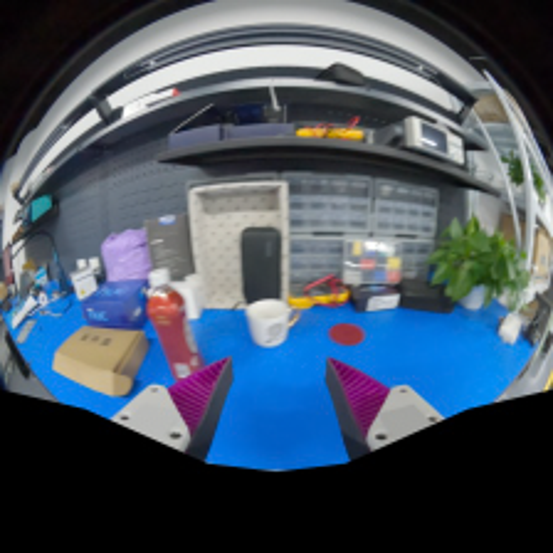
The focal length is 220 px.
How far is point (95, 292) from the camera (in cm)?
48.3
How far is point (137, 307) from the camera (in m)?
0.507
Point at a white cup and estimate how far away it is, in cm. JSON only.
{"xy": [270, 322], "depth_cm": 42.6}
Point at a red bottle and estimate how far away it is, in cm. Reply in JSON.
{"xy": [169, 324], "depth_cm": 29.6}
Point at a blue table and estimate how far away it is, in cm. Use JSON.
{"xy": [297, 396], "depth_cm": 33.6}
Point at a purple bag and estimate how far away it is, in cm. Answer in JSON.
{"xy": [124, 255], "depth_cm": 57.2}
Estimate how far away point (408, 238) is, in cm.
63.6
